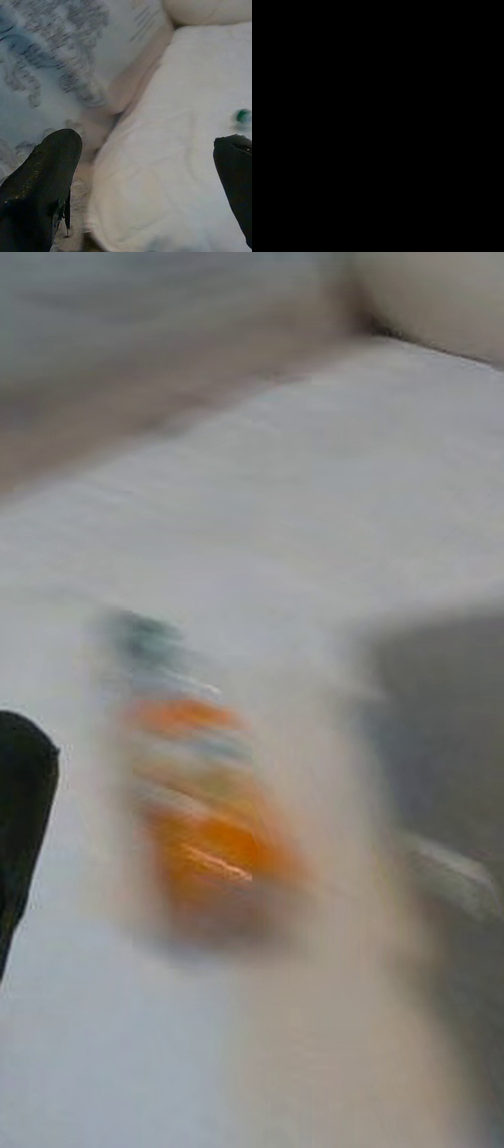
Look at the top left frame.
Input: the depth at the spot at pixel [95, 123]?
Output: 44.2 centimetres
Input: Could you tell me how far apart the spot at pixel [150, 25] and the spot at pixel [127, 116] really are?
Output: 44.2 centimetres
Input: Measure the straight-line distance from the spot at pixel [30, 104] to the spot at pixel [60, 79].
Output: 7.3 centimetres
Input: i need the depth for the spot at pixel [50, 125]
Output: 32.4 centimetres
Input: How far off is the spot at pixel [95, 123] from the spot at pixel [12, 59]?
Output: 20.2 centimetres
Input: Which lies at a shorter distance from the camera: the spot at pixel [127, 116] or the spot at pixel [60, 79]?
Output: The spot at pixel [60, 79]
